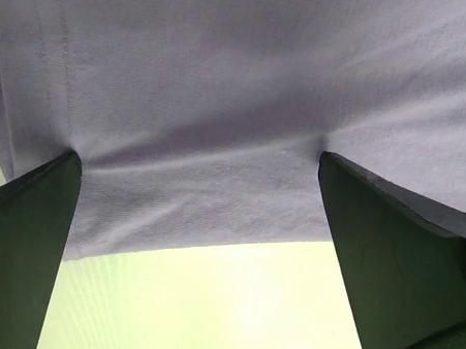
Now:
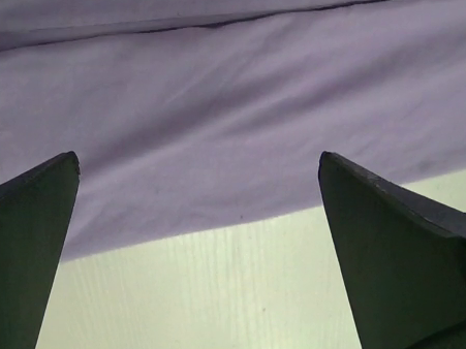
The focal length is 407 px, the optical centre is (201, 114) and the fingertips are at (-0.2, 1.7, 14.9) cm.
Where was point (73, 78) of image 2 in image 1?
[218, 0]
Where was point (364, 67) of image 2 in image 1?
out of view
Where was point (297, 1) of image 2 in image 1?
out of view
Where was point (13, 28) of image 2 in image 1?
out of view
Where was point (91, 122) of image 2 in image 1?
[221, 74]
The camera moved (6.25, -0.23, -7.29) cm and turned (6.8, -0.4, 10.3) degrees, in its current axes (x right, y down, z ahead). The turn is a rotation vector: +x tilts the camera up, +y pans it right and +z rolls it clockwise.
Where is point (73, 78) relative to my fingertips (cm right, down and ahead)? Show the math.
In image 1: (218, 0)
Lens distortion: small
Without the rotation = (218, 0) rotated by (-6.8, 0.4, -10.3) degrees = (204, 49)
Disparity in x = 204 - 73 = 131 px
Pixels from centre = 204 - 201 = 3 px
Depth = (focal length × move right - pixels from centre × move ahead) / disparity = (407 × 6.25 - 3 × (-7.29)) / 131 = (2543.75 - (-21.87)) / 131 = 2565.62 / 131 = 19.6 cm
Right of the camera = (x - centre x) × depth / focal length = (73 - 201) × 19.6 / 407 = -6.2 cm
Down from the camera = (y - centre y) × depth / focal length = (78 - 114) × 19.6 / 407 = -1.7 cm
From the fingertips = (right, down, depth) - fingertips = (-6.2, -1.7, 19.6) - (-0.2, 1.7, 14.9) = (-6.0, -3.4, 4.7) cm
Would closing now pinch that exact spot? no
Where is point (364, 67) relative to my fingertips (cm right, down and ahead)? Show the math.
In image 1: out of view, so can't triangulate
Depth by eye ≈ 21.1 cm
Right of the camera = (x - centre x) × depth / focal length = (364 - 201) × 21.1 / 407 = 8.5 cm
Down from the camera = (y - centre y) × depth / focal length = (67 - 114) × 21.1 / 407 = -2.4 cm
From the fingertips = (right, down, depth) - fingertips = (8.5, -2.4, 21.1) - (-0.2, 1.7, 14.9) = (8.7, -4.1, 6.2) cm
Would closing now pinch that exact spot? no
